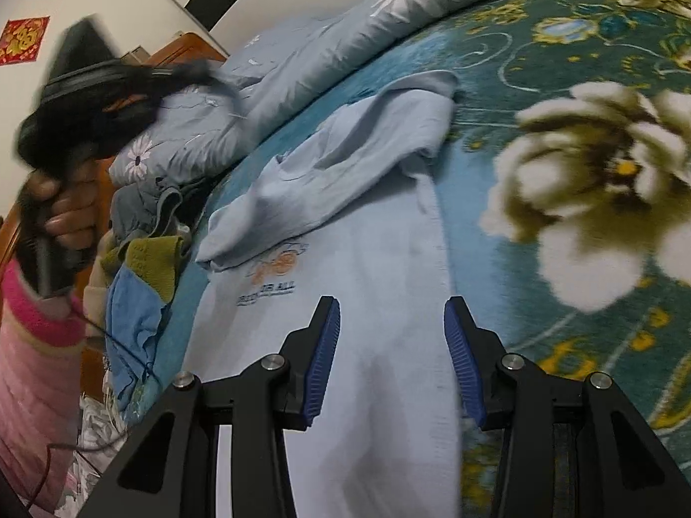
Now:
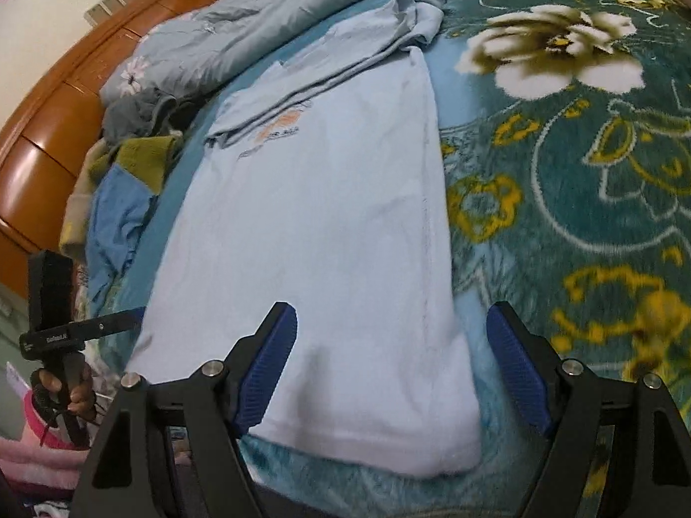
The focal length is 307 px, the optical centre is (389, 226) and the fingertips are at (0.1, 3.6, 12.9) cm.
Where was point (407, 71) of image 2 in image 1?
[417, 225]
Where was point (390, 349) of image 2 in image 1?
out of view
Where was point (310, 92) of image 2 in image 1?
[305, 227]
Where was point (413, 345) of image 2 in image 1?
out of view
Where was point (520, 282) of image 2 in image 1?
out of view
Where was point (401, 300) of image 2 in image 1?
out of view
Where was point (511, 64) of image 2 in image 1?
[561, 226]
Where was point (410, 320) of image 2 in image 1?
out of view
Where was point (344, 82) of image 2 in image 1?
[342, 219]
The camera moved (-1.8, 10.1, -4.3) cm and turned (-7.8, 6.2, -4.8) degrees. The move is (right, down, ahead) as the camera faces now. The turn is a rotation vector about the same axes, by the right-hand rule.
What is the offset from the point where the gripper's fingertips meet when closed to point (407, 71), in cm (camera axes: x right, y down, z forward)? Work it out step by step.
Match in image 1: (417, 225)
Lens distortion: too large to triangulate
Depth ≈ 23.2 cm
Right of the camera ≈ 1.5 cm
Down from the camera ≈ -12.9 cm
Offset = (right, down, depth) − fingertips = (1.5, -12.9, 23.2) − (0.1, 3.6, 12.9) = (1.4, -16.5, 10.3) cm
Would the fingertips close on that exact spot? no
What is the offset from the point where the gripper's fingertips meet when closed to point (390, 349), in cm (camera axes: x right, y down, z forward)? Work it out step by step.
Match in image 1: out of view, so can't triangulate
Depth ≈ 12.3 cm
Right of the camera ≈ 0.0 cm
Down from the camera ≈ 5.2 cm
Offset = (right, down, depth) − fingertips = (0.0, 5.2, 12.3) − (0.1, 3.6, 12.9) = (-0.1, 1.6, -0.6) cm
Would the fingertips close on that exact spot? maybe
